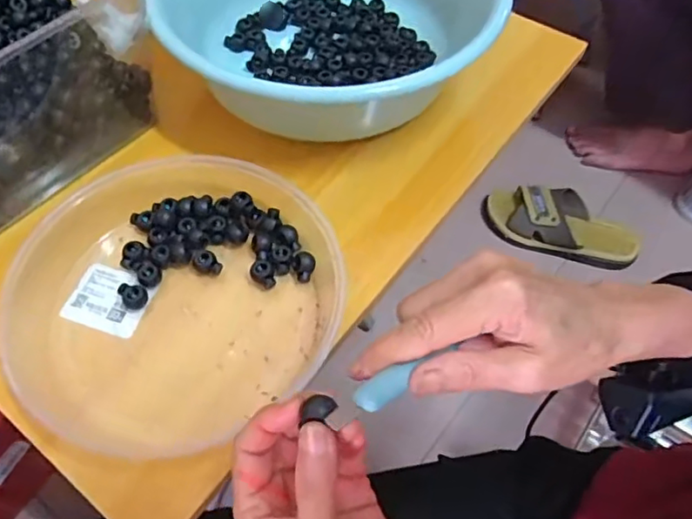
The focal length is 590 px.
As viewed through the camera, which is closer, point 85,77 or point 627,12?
point 85,77

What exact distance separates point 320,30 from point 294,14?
0.043 meters

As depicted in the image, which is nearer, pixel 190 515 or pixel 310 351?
pixel 190 515

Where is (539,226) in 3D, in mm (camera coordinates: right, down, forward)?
(336, -57, 1057)

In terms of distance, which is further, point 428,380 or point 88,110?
point 88,110

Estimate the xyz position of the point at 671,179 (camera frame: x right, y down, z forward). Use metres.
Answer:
(0.632, -0.155, 1.193)

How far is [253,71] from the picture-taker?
1.857 feet

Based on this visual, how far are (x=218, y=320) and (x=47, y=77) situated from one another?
0.864 ft

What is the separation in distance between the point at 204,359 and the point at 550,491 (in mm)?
267

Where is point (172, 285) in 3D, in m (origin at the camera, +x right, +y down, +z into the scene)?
(-0.133, 0.020, 0.443)

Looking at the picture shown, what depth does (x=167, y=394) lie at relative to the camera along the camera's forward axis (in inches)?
15.53

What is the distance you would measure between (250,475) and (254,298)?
17.7cm

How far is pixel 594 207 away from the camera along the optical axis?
1202 millimetres

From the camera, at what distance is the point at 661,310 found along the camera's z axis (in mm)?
315

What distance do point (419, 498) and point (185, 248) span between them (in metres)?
0.262

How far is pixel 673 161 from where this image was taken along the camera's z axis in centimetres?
117.8

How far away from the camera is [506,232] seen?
110.0 cm

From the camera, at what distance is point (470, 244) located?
42.88 inches

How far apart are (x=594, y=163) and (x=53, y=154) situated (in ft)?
3.482

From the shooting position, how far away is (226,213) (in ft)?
1.538

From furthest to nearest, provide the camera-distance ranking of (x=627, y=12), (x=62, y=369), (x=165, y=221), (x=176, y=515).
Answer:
1. (x=627, y=12)
2. (x=165, y=221)
3. (x=62, y=369)
4. (x=176, y=515)

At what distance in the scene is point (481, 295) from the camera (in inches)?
10.85

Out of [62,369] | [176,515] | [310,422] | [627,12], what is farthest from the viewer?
[627,12]
